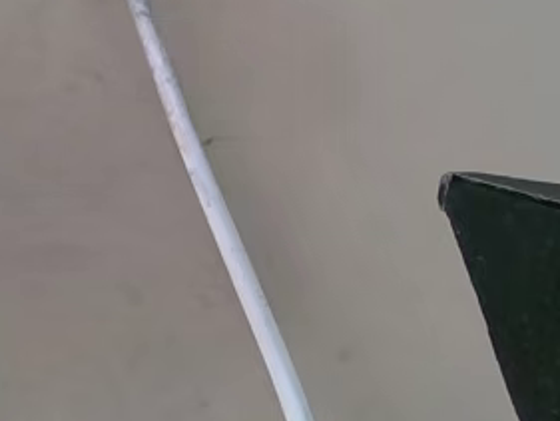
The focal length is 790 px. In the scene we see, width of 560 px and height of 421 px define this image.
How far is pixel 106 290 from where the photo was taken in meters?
0.204

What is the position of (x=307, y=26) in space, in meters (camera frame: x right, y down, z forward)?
(0.009, -0.062, 0.266)

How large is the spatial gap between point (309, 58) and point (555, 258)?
18.5cm

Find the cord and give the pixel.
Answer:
(202, 164)

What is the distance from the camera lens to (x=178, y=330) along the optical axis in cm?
20.6

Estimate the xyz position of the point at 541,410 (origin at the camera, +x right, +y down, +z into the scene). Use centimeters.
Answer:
(2.7, 2.0, 9.0)

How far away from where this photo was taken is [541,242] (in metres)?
0.087

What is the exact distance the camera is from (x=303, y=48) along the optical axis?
0.261 m

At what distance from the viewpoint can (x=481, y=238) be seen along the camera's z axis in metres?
0.099

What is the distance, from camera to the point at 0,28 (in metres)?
0.218

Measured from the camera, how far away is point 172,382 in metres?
0.201

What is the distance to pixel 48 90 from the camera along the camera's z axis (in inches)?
8.60
